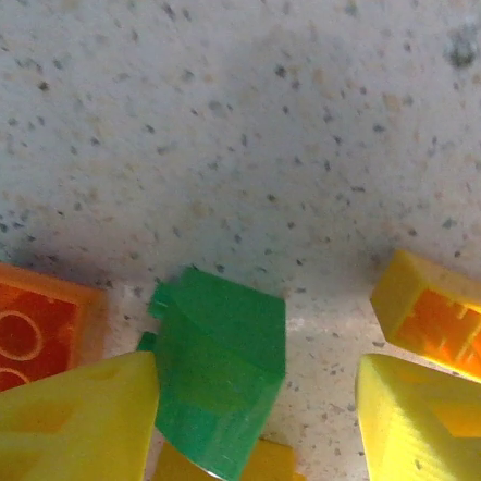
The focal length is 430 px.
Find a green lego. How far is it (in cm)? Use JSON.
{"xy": [219, 377], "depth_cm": 8.7}
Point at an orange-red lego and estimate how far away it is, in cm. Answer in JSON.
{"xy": [5, 330], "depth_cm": 10.0}
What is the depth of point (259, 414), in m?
0.087
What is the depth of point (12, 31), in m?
0.099
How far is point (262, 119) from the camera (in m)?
0.100
